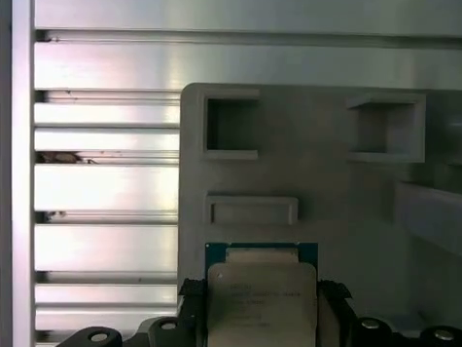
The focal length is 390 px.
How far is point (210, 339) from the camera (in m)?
0.143
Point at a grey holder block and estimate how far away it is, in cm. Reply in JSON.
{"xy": [389, 134], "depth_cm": 24.7}
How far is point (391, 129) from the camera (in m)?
0.245
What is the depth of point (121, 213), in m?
0.255
